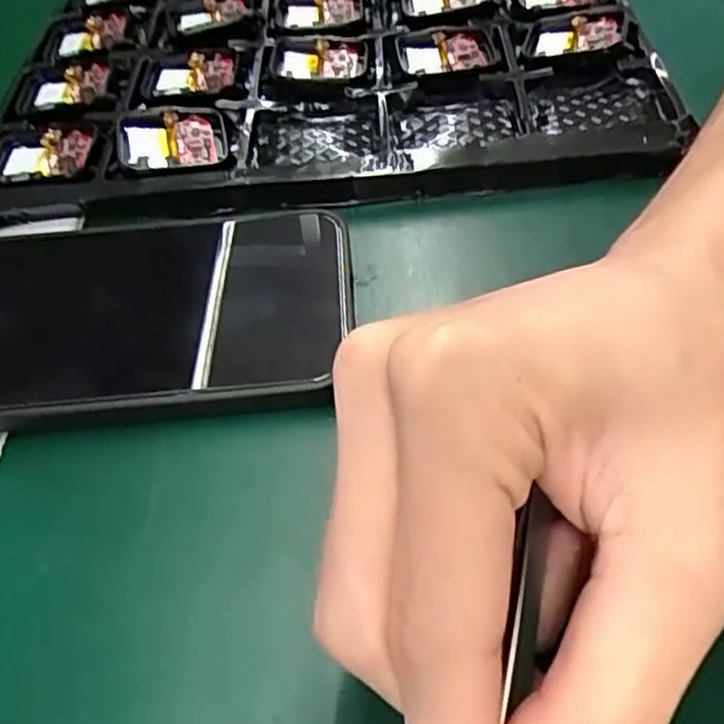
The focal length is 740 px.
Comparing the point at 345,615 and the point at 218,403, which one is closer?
the point at 345,615

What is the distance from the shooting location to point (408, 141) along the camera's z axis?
0.963 feet

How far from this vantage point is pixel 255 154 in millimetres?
295

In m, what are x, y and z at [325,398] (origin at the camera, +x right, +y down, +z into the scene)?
(-0.011, 0.011, 0.219)

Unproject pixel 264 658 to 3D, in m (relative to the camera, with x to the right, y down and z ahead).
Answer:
(-0.023, 0.070, 0.180)

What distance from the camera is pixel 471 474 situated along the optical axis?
0.414ft

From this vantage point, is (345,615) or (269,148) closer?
(345,615)

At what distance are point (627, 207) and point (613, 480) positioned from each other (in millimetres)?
166

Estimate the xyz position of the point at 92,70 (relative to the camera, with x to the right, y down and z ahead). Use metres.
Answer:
(-0.125, -0.136, 0.339)

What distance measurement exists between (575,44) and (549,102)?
4.4 centimetres

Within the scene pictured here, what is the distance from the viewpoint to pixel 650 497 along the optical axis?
13.5 centimetres

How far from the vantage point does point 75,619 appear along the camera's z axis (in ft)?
0.62

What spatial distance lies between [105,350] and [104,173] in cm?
9.2

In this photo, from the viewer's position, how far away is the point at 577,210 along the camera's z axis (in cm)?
27.2

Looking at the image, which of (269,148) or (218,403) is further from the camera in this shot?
(269,148)

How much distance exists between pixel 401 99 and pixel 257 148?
6.4 centimetres

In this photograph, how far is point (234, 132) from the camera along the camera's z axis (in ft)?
1.01

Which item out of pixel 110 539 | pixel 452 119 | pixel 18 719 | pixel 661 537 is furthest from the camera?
pixel 452 119

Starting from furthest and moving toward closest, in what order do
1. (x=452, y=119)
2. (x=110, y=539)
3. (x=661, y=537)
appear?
(x=452, y=119) → (x=110, y=539) → (x=661, y=537)

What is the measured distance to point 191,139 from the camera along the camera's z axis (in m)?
0.30

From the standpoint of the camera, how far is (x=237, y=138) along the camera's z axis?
1.008 ft

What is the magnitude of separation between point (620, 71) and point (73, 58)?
9.85 inches

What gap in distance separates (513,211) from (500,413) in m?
0.17
